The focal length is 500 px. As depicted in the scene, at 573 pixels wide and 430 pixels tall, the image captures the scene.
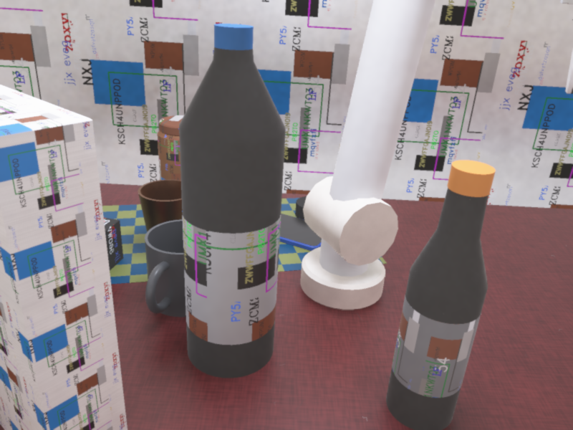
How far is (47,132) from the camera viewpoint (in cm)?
26.2

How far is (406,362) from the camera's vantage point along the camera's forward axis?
0.41 metres

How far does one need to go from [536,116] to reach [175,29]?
0.81 metres

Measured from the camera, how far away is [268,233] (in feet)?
1.39

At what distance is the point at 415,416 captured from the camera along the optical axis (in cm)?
42.4

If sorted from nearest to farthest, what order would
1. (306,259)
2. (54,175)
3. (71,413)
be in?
1. (54,175)
2. (71,413)
3. (306,259)

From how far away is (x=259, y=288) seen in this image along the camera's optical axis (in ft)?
1.45

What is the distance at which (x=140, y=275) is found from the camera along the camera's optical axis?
623 mm

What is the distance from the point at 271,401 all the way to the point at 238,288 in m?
0.11

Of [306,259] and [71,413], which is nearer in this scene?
[71,413]

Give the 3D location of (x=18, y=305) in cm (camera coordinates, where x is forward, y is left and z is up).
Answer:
(28.4, 15.3, -5.2)

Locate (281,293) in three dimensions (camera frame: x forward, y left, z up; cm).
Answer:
(60.5, 0.6, -9.6)

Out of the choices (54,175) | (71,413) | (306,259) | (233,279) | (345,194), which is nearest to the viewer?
(54,175)

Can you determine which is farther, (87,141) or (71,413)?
(71,413)

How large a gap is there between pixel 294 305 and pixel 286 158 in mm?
616

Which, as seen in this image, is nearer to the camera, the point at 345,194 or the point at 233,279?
the point at 233,279

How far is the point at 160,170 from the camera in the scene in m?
0.80

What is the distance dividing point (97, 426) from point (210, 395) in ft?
0.38

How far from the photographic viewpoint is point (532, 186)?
1.18 metres

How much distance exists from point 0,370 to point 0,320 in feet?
0.21

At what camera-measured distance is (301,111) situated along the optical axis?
3.626 ft

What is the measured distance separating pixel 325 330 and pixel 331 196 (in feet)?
0.49

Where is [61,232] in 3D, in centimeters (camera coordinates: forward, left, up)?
(28.7, 13.0, -1.0)
